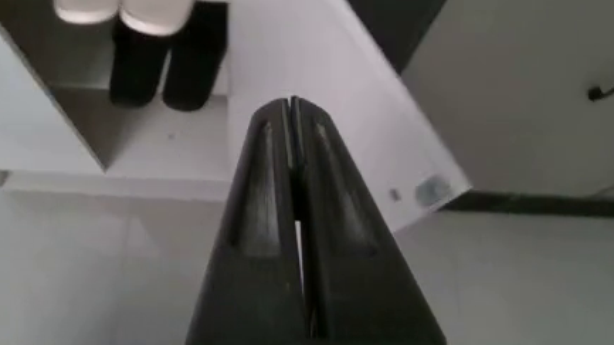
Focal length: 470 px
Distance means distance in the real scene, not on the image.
**Distance of the point at (75, 308) relative to the point at (441, 303)? Tell me briefly.**
Around 825 mm.

**The point at (441, 303) — depth? Tell me briefly.**
That's 1128 mm.

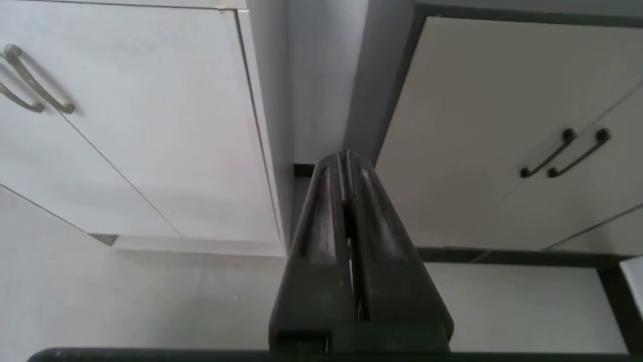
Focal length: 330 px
**Distance of the point at (37, 327) relative to the point at (55, 306)? Tell me briefly.**
Around 63 mm.

**The point at (55, 306) — depth? Tell me briefly.**
That's 965 mm.

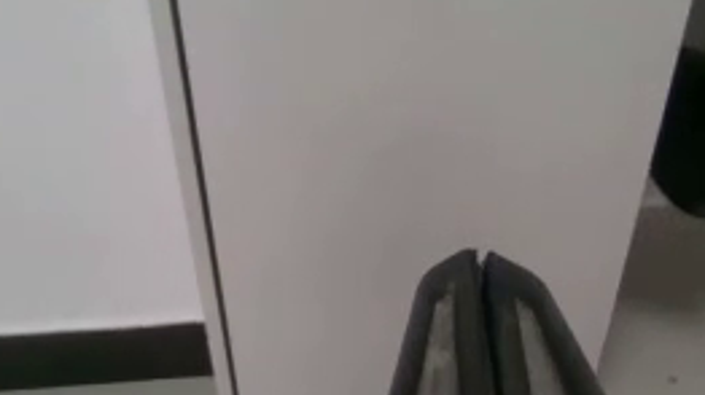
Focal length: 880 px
**Distance of the point at (364, 149) relative to the point at (348, 143)? Tell me briefly.**
Around 10 mm.

**The point at (633, 264) — depth? Tell me briefly.**
That's 880 mm.

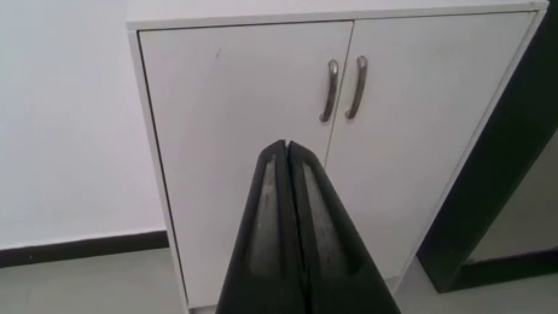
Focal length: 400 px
**Distance of the cabinet at (231, 131) relative to the point at (193, 36)? Tell me briefly.**
Around 146 mm.

**The point at (54, 286) — depth? Tell me briefly.**
That's 1039 mm.

